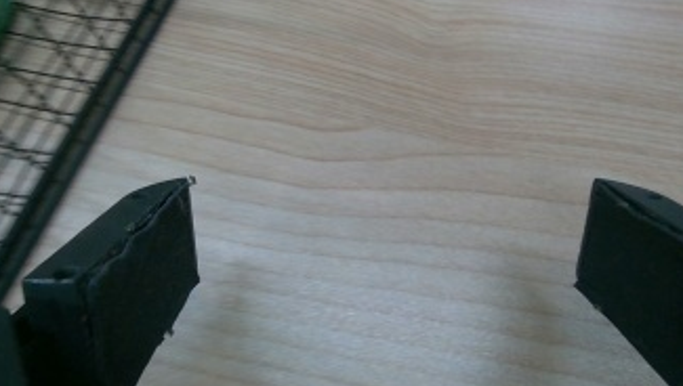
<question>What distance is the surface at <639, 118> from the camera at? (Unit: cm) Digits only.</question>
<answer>13.3</answer>
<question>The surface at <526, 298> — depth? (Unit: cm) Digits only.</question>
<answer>11.1</answer>
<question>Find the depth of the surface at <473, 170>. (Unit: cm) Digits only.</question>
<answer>12.5</answer>
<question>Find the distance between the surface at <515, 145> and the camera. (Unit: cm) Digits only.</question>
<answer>12.9</answer>
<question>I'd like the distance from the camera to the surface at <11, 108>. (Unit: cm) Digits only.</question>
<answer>13.5</answer>
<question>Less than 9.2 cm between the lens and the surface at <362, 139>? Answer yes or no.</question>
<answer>no</answer>
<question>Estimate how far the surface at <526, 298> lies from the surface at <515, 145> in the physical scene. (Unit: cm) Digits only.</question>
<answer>4.3</answer>
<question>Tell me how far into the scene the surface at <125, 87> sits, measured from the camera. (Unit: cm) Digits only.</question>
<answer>13.9</answer>
